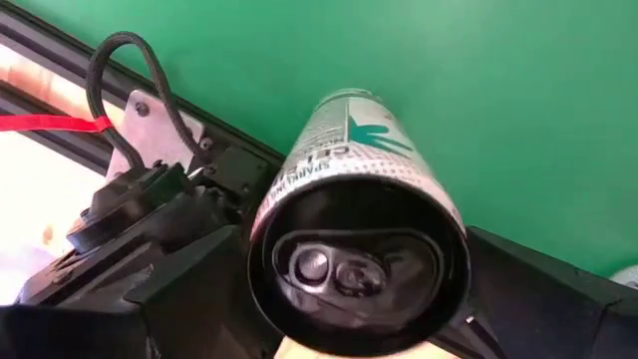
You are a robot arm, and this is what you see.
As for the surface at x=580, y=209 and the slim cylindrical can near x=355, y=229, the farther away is the surface at x=580, y=209.
